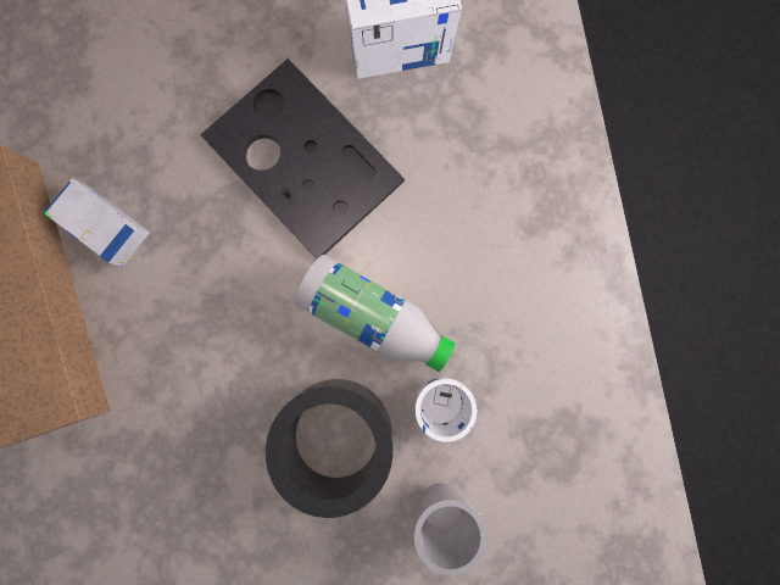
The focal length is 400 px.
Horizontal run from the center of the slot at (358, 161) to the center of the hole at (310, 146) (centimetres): 4.9
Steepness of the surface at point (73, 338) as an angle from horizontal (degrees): 90
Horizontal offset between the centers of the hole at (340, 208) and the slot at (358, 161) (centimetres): 4.9
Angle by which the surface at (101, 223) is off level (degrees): 0
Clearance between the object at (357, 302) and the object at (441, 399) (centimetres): 0.5
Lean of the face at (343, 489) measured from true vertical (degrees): 0
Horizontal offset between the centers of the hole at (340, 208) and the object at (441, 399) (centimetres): 20.5
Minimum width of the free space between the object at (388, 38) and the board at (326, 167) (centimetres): 3.8
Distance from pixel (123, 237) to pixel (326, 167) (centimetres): 19.5
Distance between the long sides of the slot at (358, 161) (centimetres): 1.4
